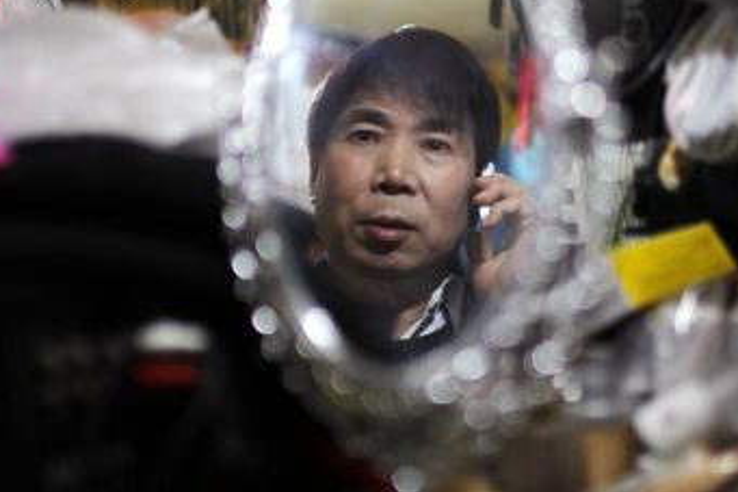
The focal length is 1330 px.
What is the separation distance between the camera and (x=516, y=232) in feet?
3.32

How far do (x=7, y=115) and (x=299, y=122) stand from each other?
10.2 inches

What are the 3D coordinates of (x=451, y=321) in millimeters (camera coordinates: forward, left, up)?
(1017, -63, -58)

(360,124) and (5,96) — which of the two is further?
(360,124)

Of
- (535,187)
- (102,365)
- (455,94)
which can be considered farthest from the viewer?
(455,94)

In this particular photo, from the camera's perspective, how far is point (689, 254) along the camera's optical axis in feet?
3.46

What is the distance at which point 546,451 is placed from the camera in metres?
0.85

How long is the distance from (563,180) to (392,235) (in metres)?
0.29

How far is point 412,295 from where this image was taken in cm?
111

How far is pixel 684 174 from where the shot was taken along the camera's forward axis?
117cm

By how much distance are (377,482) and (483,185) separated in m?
0.31

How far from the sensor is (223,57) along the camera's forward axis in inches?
40.8

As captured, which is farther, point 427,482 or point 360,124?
point 360,124

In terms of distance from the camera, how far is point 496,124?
1.09 m

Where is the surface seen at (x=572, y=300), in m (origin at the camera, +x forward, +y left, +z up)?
(0.90, -0.14, -0.04)

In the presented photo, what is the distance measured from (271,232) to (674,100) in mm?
382

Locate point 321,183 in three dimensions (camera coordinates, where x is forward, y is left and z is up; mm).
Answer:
(1119, 40, 53)

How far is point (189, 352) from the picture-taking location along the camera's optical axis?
2.74ft

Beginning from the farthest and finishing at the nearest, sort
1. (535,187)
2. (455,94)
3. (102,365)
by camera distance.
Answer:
(455,94) → (535,187) → (102,365)

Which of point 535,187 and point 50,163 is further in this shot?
point 535,187

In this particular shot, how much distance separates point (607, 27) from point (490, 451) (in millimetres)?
508

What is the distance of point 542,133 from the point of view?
963mm

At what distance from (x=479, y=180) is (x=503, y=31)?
0.13 metres
